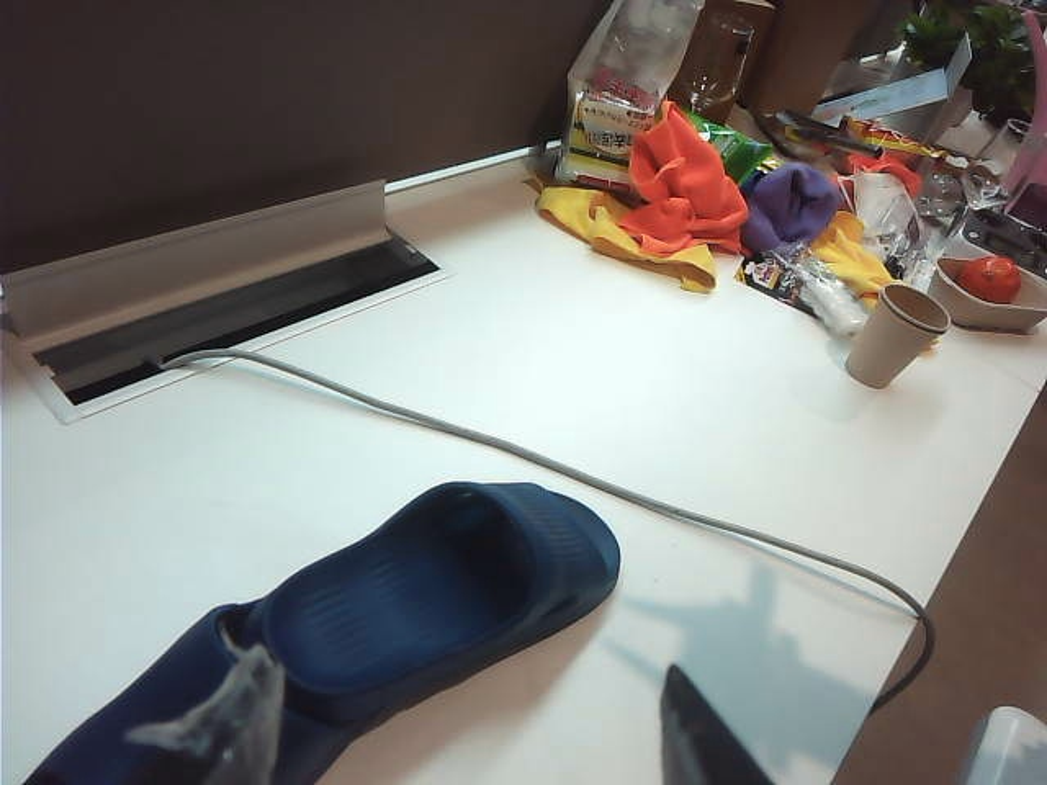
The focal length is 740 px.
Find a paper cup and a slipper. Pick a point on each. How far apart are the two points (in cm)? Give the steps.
Paper cup: at (892, 336), depth ≈ 79.8 cm
Slipper: at (426, 589), depth ≈ 46.8 cm
Difference in the image plane ≈ 48.6 cm
Depth difference = 79.8 − 46.8 = 33.0 cm
Distance = √(difference in the image plane² + depth difference²) = √(48.6² + 33.0²) = 58.7 cm
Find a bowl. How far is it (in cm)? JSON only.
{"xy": [995, 314], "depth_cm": 98.1}
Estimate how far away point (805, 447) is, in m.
0.738
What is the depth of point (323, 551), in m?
0.524
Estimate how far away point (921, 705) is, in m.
1.377
